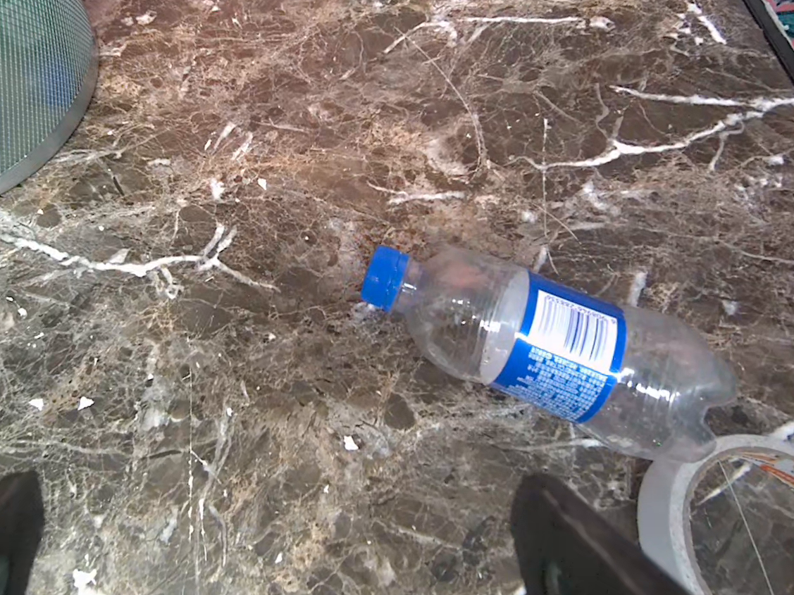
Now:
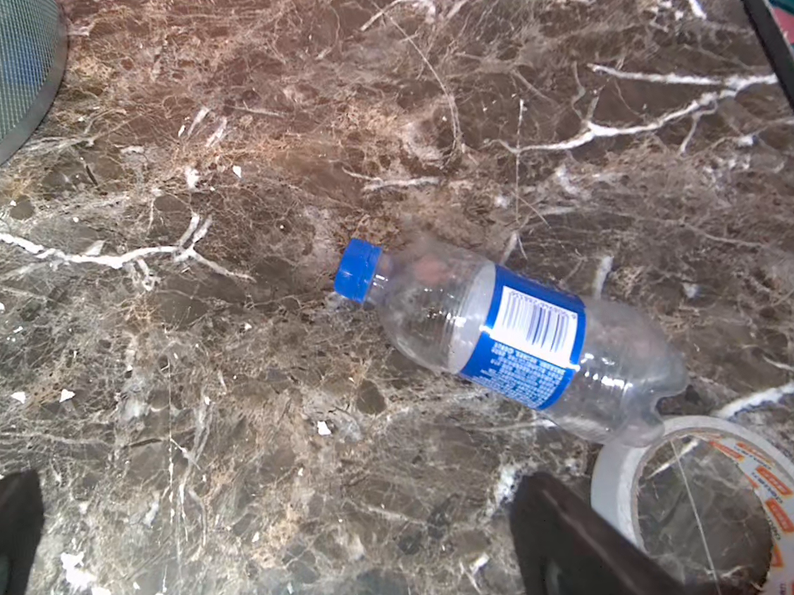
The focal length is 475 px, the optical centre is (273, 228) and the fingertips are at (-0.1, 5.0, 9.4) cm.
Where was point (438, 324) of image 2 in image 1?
[471, 332]
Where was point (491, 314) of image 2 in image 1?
[526, 319]
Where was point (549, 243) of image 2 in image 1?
[579, 258]
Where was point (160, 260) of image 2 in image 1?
[184, 269]
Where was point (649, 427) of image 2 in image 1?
[699, 442]
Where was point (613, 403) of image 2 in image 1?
[658, 415]
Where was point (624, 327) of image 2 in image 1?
[666, 334]
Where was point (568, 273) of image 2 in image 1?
[601, 288]
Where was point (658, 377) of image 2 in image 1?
[706, 384]
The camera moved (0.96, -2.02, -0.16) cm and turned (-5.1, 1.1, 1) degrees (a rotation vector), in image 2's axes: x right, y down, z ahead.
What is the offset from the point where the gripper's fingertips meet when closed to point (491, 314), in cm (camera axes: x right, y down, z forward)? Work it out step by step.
In image 1: (526, 319)
Lens distortion: small
Without the rotation = (526, 319) rotated by (5.1, -1.1, -1) degrees = (513, 271)
Parallax in y = 271 - 314 = -43 px
Pixels from centre = 271 - 228 = 43 px
Depth = (focal length · move down - pixels from centre · move ahead) / parallax = (475 · (-2.02) - 43 · (-0.16)) / (-43) = (-959.5 - (-6.88)) / (-43) = -952.62 / (-43) = 22.2 cm
Right of the camera ≈ 10.2 cm
Down from the camera ≈ 3.8 cm
Offset = (right, down, depth) - fingertips = (10.2, 3.8, 22.2) - (-0.1, 5.0, 9.4) = (10.3, -1.2, 12.8) cm
Would closing now pinch that exact spot? no
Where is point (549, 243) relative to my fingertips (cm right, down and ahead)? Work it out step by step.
In image 1: (579, 258)
Lens distortion: small
Without the rotation = (579, 258) rotated by (5.1, -1.1, -1) degrees = (566, 210)
Parallax in y = 210 - 243 = -33 px
Pixels from centre = 210 - 228 = -18 px
Depth = (focal length · move down - pixels from centre · move ahead) / parallax = (475 · (-2.02) - (-18) · (-0.16)) / (-33) = (-959.5 - 2.88) / (-33) = -962.38 / (-33) = 29.2 cm
Right of the camera = (x - centre x) · depth / focal length = (549 - 273) · 29.2 / 475 = 17.0 cm
Down from the camera = (y - centre y) · depth / focal length = (243 - 228) · 29.2 / 475 = 0.9 cm
Offset = (right, down, depth) - fingertips = (17.0, 0.9, 29.2) - (-0.1, 5.0, 9.4) = (17.1, -4.1, 19.8) cm
Would closing now pinch that exact spot? no
